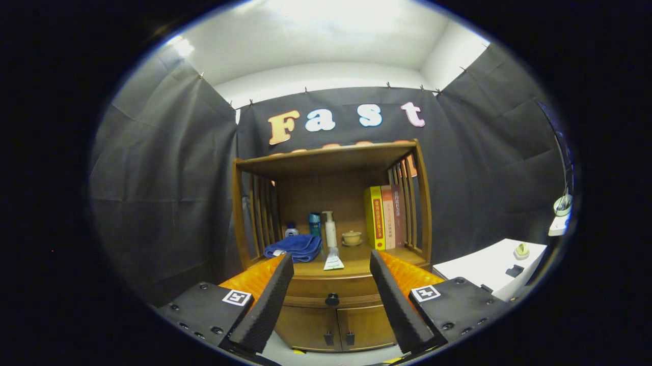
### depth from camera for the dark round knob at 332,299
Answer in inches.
Approximately 14.9in.

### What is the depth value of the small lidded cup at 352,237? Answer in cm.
Approximately 69.7cm.

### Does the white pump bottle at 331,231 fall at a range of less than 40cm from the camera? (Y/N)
N.

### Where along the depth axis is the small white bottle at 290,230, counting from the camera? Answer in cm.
75.3cm.

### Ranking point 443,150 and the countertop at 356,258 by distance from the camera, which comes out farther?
point 443,150

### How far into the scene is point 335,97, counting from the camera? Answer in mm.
It's about 1416mm away.

